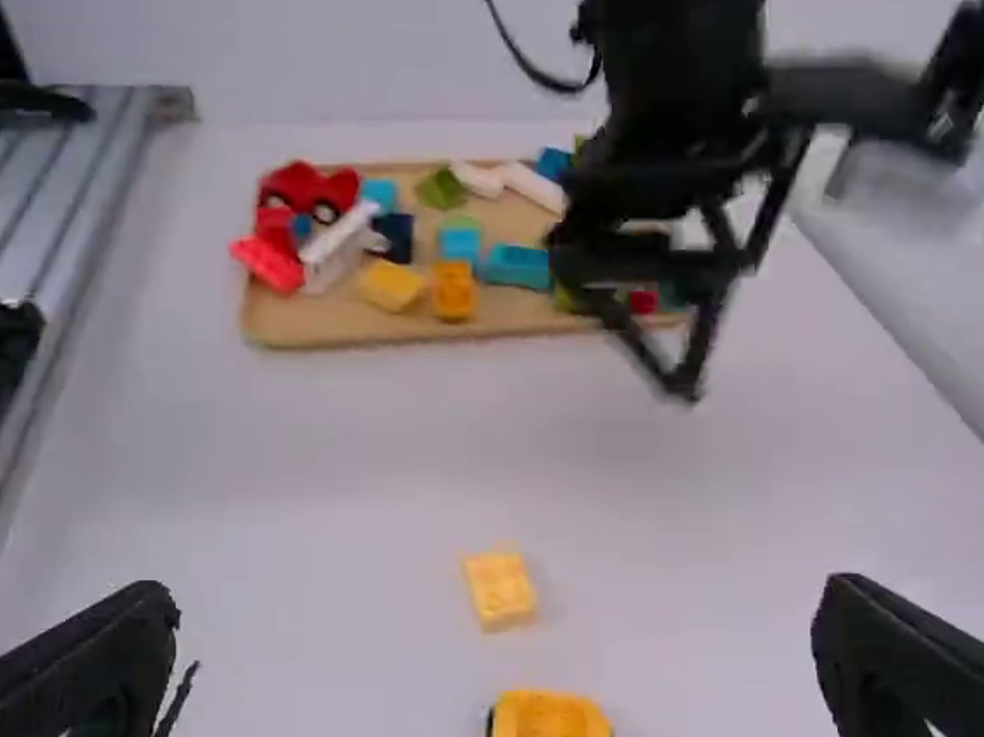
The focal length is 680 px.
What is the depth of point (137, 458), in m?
0.439
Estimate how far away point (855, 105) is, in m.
0.215
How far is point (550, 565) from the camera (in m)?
0.408
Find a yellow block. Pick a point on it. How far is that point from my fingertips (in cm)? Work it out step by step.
Where the fingertips would meet: pixel (499, 615), depth: about 9.5 cm
Yellow block: pixel (392, 286), depth: about 54.4 cm
Ahead = object depth - fingertip depth = 54.4 - 9.5 = 44.9 cm
Right of the fingertips: about -8.3 cm
Down from the fingertips: about -10.0 cm
Total distance = sqrt(ahead^2 + right^2 + down^2) = sqrt(44.9^2 + (-8.3)^2 + (-10.0)^2) = 46.7 cm
